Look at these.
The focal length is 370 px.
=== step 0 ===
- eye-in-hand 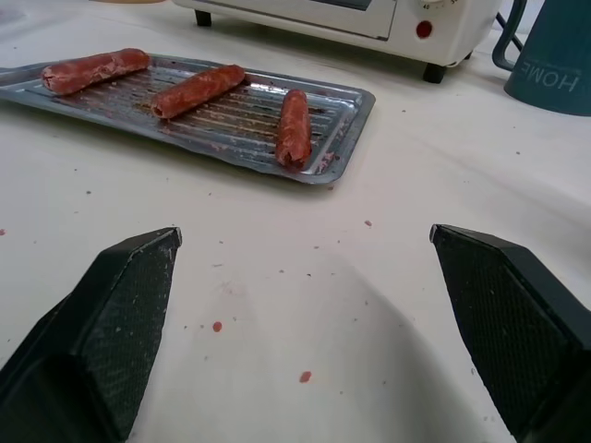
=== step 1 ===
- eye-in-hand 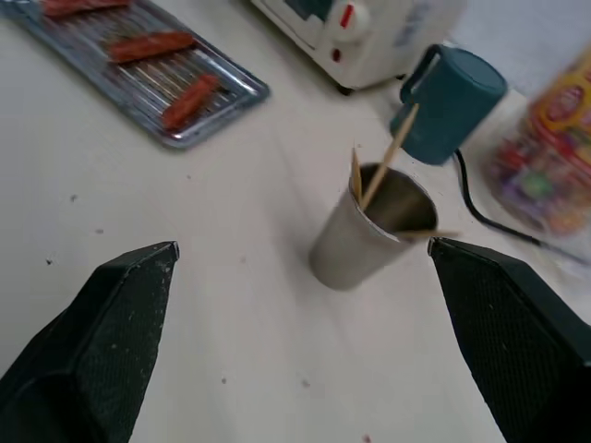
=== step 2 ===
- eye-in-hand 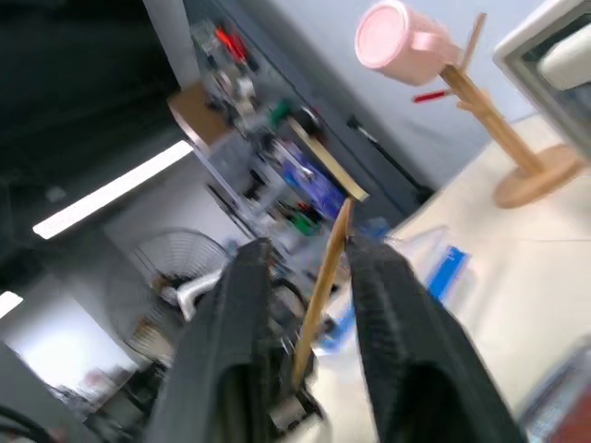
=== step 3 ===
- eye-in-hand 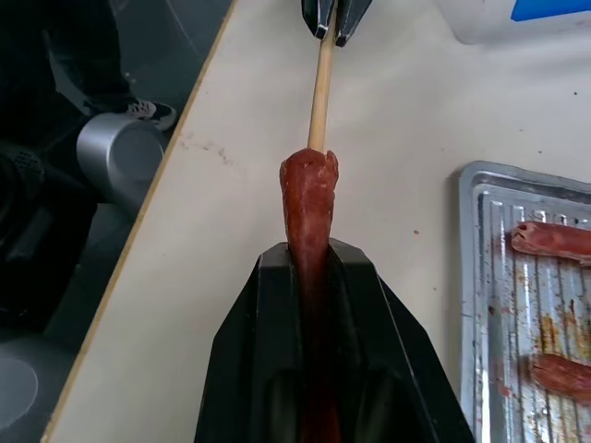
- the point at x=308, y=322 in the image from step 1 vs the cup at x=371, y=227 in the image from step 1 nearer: the cup at x=371, y=227 in the image from step 1
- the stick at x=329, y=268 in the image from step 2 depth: 4.0 inches
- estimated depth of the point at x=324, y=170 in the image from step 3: 3.6 inches
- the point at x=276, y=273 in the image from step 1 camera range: 10.8 inches
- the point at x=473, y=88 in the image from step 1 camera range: 14.1 inches
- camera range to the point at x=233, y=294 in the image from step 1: 10.0 inches
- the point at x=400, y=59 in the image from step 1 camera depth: 17.1 inches
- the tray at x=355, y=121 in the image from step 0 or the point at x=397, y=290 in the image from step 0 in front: the point at x=397, y=290 in the image from step 0
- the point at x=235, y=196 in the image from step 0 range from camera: 7.1 inches
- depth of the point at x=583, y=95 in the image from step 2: 11.6 inches
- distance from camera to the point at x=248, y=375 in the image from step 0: 4.2 inches
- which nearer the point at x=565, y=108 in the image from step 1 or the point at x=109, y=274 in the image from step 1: the point at x=109, y=274 in the image from step 1
